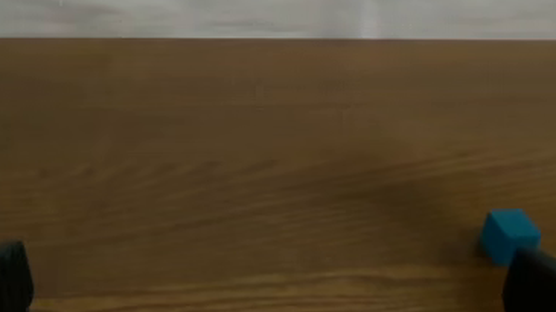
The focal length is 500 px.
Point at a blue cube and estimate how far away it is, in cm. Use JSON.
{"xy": [511, 232], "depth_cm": 33.3}
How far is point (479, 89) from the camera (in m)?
0.576
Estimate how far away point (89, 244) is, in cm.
33.2
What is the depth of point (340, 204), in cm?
38.4
